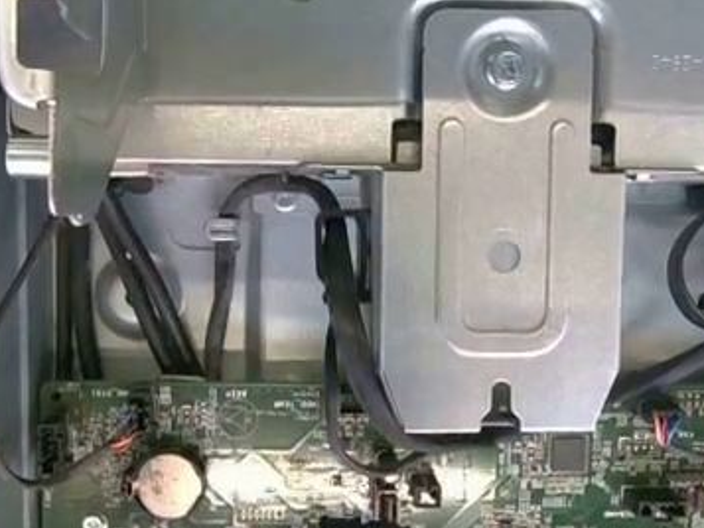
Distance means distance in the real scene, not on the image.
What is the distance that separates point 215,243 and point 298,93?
0.360ft

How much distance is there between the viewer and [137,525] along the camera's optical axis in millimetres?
242

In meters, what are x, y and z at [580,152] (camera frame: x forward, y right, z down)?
(0.157, 0.045, -0.022)

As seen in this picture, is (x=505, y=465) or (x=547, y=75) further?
(x=505, y=465)

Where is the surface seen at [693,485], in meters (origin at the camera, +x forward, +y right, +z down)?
(0.252, 0.109, 0.071)

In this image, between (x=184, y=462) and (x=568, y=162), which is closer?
(x=568, y=162)

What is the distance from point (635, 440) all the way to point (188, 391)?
14.2cm

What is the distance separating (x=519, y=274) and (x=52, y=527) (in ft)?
0.562

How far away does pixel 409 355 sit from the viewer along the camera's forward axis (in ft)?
0.517

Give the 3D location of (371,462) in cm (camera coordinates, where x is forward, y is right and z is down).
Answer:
(24.5, 0.6, 6.2)

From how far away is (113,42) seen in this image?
0.120m

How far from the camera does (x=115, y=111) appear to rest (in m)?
0.121

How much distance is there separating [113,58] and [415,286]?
0.072 metres

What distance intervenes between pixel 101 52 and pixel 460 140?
7.2 centimetres

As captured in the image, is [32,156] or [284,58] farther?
[284,58]

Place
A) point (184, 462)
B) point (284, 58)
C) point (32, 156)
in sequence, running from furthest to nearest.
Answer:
point (184, 462) > point (284, 58) > point (32, 156)

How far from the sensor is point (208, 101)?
15.1 centimetres

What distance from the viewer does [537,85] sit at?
0.509ft

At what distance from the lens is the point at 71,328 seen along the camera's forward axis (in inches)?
9.82

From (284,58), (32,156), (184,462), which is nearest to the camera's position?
(32,156)

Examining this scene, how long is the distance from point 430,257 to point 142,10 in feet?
0.239

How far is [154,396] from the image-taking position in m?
0.239

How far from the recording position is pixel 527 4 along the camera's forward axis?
0.508 ft
